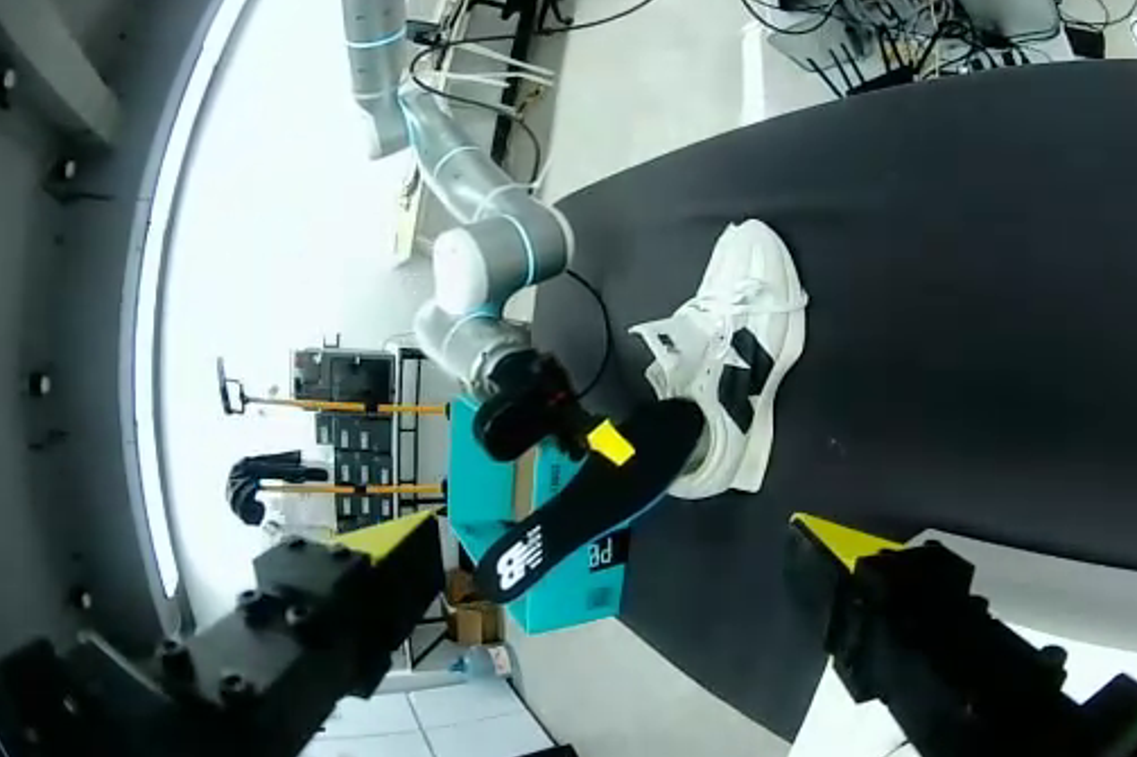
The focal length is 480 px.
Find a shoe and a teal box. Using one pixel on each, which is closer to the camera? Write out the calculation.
Shoe: pixel (728, 344), depth ≈ 42.9 cm
Teal box: pixel (579, 593), depth ≈ 61.5 cm
Compare the depths: 42.9 < 61.5
Answer: shoe
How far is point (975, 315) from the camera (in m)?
0.299
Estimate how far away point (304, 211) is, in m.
2.654
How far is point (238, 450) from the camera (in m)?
2.549
